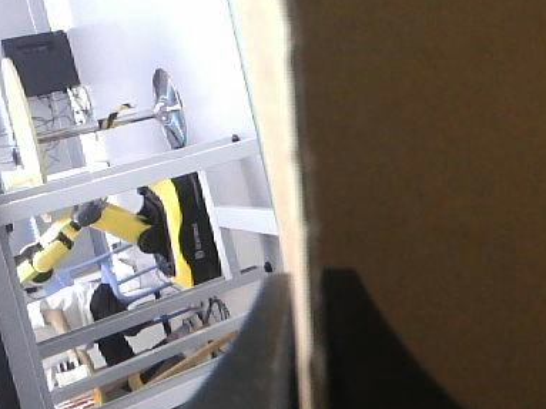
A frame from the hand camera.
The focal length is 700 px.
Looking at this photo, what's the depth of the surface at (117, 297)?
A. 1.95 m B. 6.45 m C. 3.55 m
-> C. 3.55 m
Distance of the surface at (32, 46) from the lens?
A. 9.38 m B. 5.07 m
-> B. 5.07 m
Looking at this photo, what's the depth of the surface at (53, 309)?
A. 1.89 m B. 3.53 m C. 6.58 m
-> B. 3.53 m
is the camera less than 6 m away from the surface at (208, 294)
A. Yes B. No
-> A. Yes
